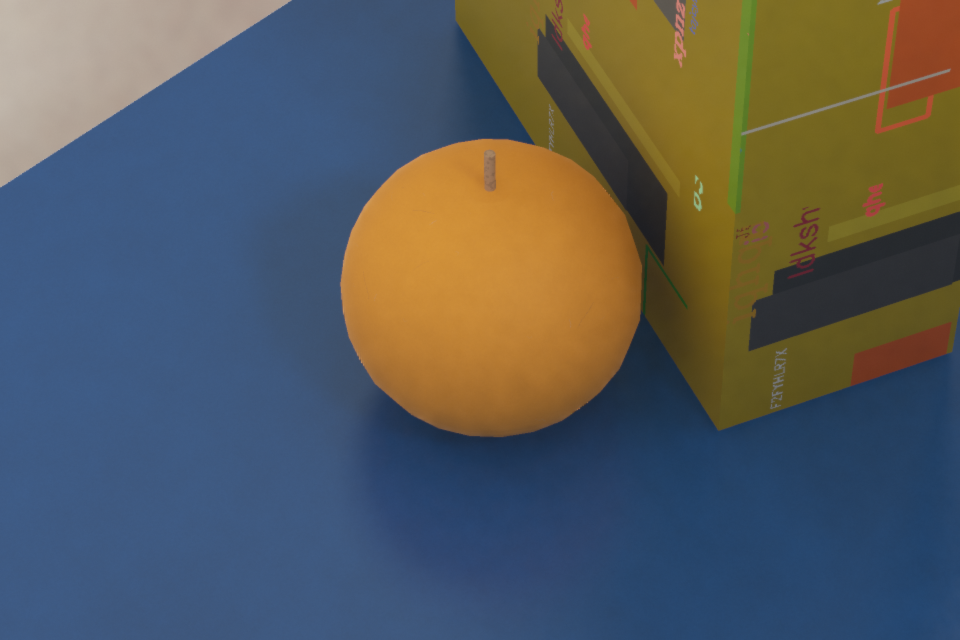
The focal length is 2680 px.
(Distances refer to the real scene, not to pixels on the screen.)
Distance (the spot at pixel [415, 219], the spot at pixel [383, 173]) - 3.8 inches
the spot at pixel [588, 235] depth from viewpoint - 22.9 inches
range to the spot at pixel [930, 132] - 22.5 inches
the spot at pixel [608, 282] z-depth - 22.9 inches
